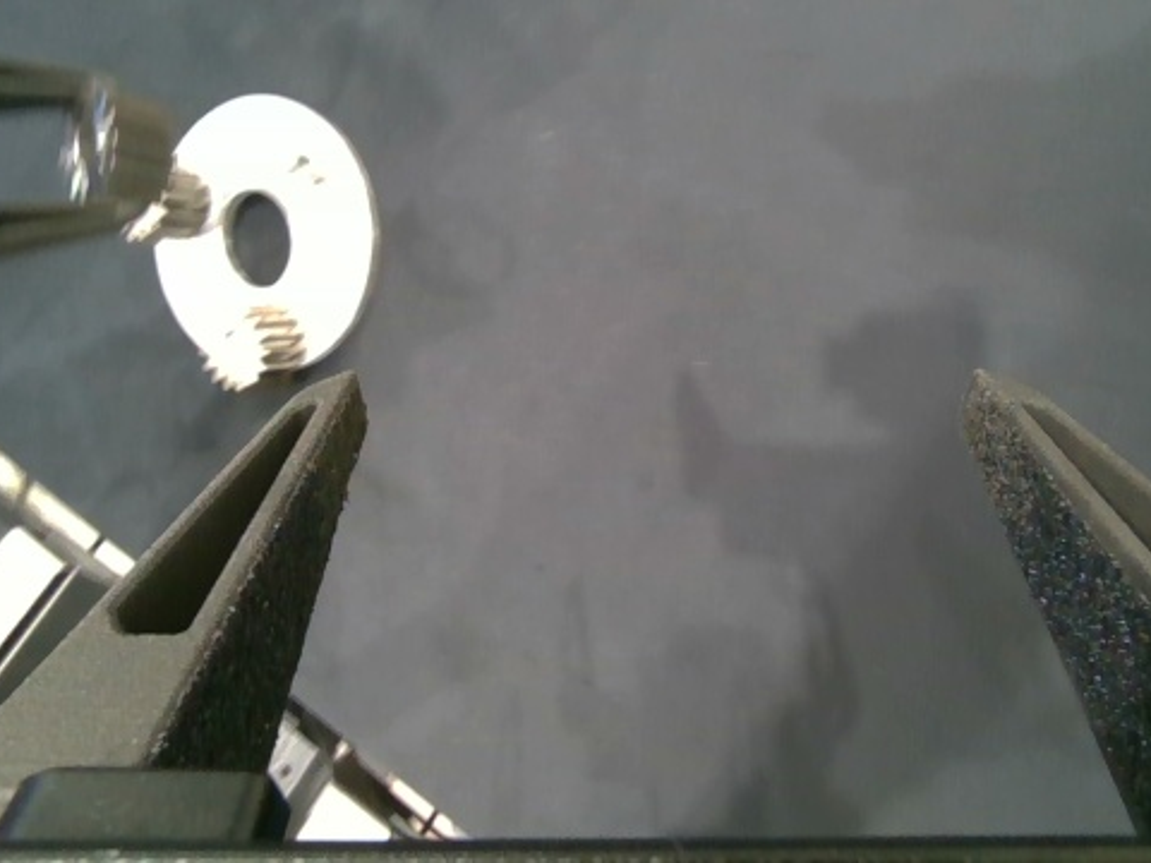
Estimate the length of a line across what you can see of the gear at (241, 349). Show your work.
Actual span ≈ 4.9 cm
Opposite edges: (206, 364), (297, 328)
Span in pixels = √((297 − 206)² + (364 − 328)²) = 98 px
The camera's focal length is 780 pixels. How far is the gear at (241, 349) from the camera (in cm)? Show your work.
Distance from the camera = focal length × actual span ÷ span in pixels = 780 × 4.9 ÷ 98 = 39.0 cm
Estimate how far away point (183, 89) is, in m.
0.41
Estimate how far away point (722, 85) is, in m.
0.31
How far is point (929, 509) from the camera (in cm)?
30.8
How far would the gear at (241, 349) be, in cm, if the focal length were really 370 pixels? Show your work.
Distance from the camera = focal length × actual span ÷ span in pixels = 370 × 4.9 ÷ 98 = 18.5 cm
